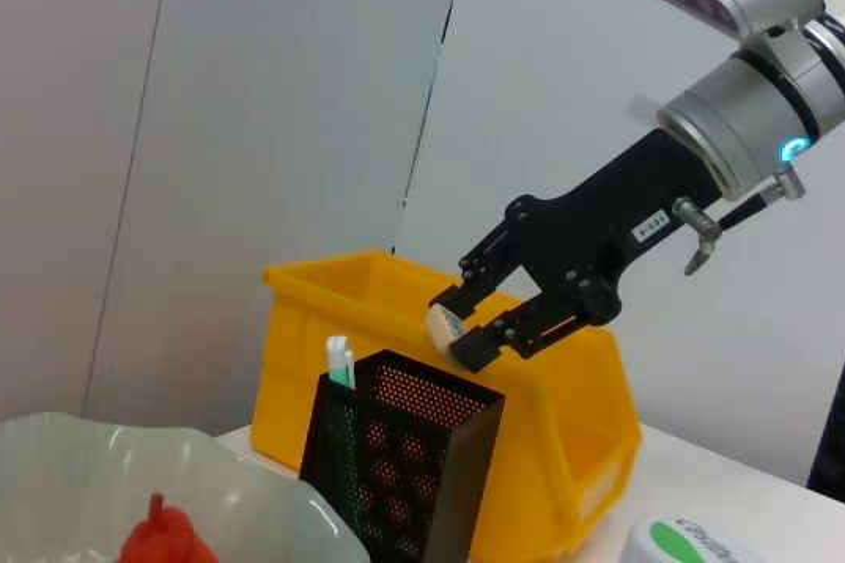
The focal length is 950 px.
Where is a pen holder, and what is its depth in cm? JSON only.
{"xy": [398, 445], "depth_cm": 43.1}
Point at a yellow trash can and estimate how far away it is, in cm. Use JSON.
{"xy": [529, 511], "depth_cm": 50.6}
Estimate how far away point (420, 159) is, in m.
0.92
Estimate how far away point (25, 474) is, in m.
0.44
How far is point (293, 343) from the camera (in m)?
0.57
